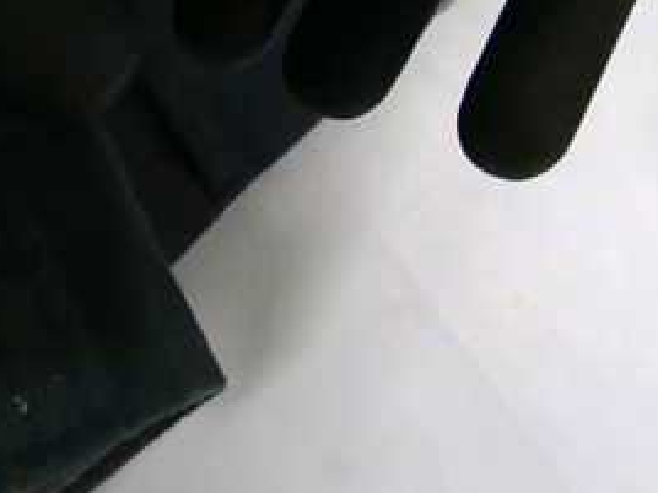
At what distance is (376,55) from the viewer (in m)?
0.137

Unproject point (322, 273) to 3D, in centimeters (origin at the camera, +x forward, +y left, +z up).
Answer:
(21.9, 0.2, -0.6)

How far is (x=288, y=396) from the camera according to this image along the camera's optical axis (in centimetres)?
20.1

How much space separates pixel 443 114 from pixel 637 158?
8.3 cm

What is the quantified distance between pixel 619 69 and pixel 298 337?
18.1 centimetres

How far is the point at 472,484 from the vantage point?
223 millimetres

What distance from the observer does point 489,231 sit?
0.258 m

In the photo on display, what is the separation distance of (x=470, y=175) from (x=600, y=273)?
0.049 m

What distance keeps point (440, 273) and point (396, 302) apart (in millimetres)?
18

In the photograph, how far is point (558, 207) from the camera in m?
0.280

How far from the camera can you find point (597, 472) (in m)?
0.248

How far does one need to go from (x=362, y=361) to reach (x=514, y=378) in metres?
0.045

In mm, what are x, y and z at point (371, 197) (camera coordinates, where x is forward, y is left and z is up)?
(236, -10, 12)

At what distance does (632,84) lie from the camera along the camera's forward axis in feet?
1.096

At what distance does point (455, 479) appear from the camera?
22.0 cm

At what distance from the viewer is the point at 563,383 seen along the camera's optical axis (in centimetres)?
25.2

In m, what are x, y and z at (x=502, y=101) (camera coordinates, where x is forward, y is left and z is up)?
(0.128, -0.022, 0.019)
